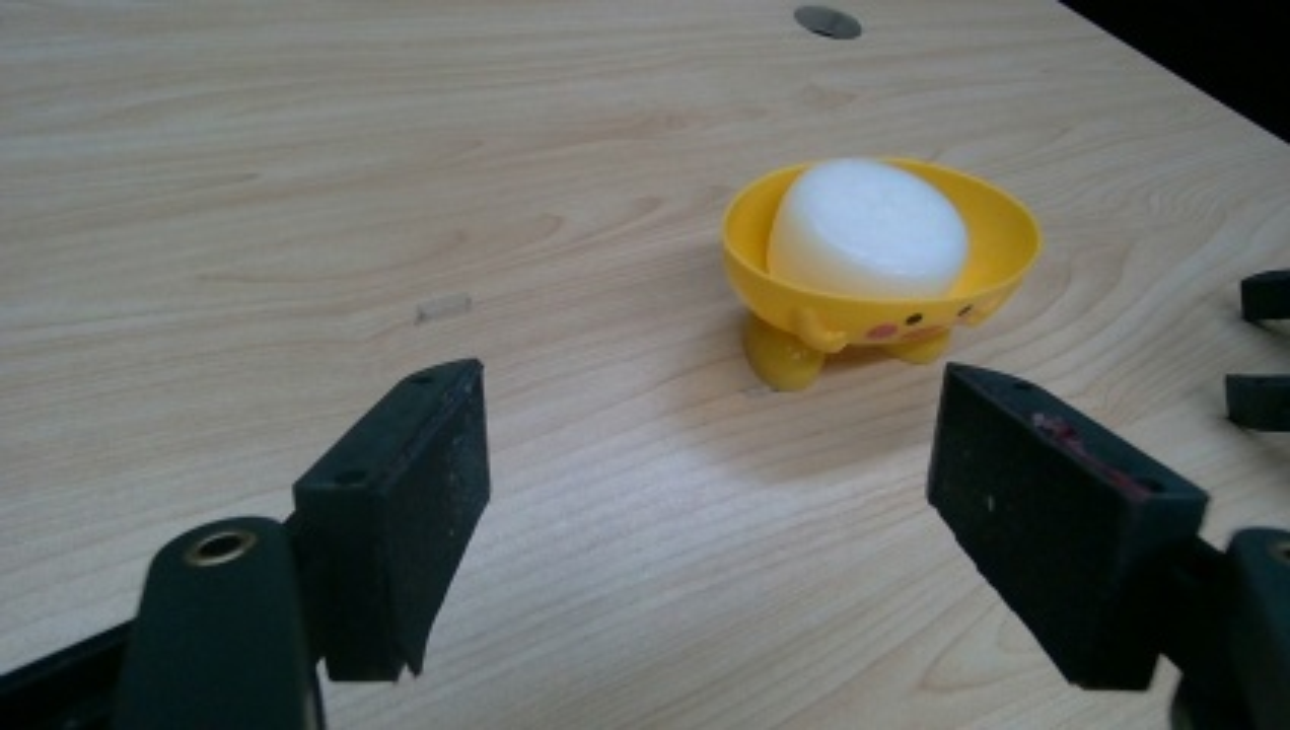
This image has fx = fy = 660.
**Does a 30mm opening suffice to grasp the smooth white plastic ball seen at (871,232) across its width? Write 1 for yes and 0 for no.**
0

